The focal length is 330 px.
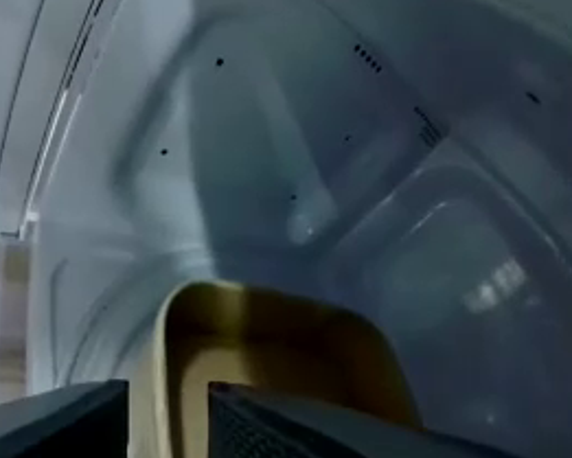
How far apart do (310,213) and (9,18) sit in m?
0.257

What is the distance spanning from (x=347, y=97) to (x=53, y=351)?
9.12 inches

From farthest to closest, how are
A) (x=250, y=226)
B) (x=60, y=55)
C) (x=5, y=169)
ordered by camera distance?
(x=250, y=226)
(x=5, y=169)
(x=60, y=55)

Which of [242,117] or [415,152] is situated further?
[415,152]

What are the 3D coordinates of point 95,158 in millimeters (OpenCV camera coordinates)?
(-105, -40, 161)

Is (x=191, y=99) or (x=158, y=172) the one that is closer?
(x=191, y=99)

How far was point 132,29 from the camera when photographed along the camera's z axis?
12.1 centimetres

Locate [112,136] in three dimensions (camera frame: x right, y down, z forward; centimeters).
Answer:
(-9.1, -5.1, 15.7)

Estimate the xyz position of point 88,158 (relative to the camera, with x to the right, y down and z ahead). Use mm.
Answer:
(-108, -40, 159)

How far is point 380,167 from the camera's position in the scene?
0.293 meters

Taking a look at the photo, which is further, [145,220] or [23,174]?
[145,220]

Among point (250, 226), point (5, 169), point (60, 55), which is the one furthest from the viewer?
point (250, 226)

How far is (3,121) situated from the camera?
0.118 metres

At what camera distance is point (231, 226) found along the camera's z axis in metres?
0.264

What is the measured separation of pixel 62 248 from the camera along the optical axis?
16.8cm

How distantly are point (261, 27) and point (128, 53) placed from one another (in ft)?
0.220

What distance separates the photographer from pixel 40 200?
16.0cm

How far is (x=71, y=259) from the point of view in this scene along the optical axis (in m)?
0.169

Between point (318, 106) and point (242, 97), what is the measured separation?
5.5 cm

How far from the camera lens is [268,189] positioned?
0.829ft

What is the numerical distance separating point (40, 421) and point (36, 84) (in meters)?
0.143

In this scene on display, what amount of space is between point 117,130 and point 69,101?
0.031 metres

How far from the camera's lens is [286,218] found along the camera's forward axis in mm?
288
